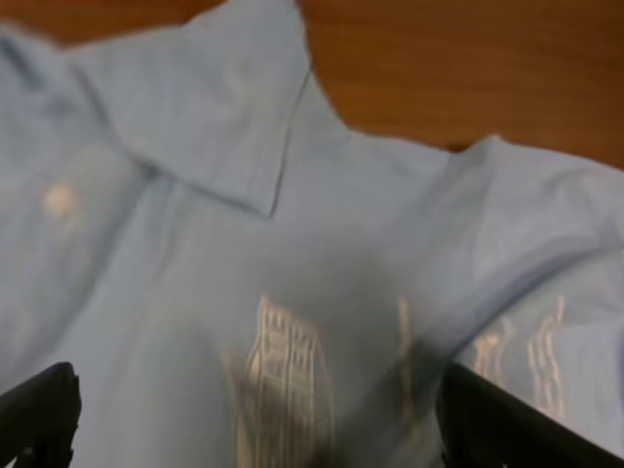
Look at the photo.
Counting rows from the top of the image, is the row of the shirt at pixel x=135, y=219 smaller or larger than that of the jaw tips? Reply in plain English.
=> The row number is smaller for the shirt at pixel x=135, y=219.
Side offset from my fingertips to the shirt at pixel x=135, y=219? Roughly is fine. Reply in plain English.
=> Taken left-right from the claw, the shirt is located 6 cm to the left.
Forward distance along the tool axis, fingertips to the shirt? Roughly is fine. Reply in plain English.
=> Ignoring sideways offset, the shirt is ahead of the fingertips along the approach axis by 12 cm.
